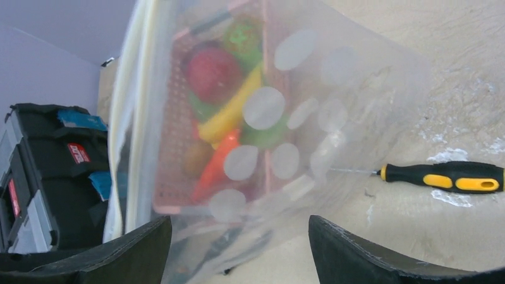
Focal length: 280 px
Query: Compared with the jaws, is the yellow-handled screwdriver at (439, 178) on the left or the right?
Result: Right.
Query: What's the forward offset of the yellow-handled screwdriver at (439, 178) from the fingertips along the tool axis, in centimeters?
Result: 9.3 cm.
